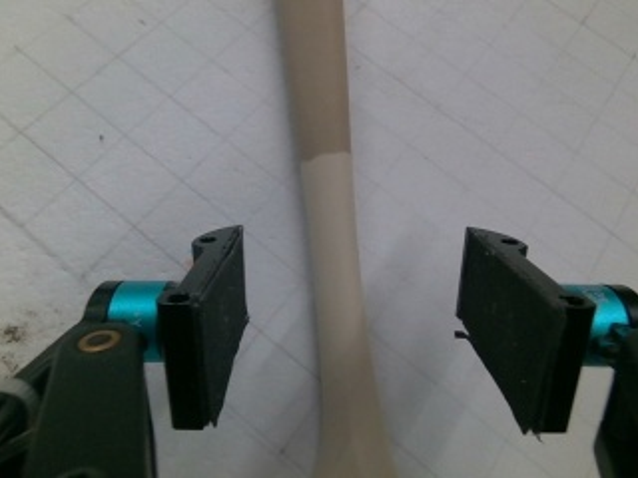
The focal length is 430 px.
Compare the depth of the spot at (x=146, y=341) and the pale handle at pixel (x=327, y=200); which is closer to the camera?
It looks like the spot at (x=146, y=341) is nearer.
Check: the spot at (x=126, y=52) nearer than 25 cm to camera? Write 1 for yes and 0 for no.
1
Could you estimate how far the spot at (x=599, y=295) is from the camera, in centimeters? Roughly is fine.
Its depth is about 8 cm.
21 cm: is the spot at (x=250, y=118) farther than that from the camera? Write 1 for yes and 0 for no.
0
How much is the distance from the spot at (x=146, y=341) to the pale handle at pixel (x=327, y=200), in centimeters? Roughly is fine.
The distance is about 8 cm.
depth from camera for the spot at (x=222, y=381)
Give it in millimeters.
It's about 78 mm away.
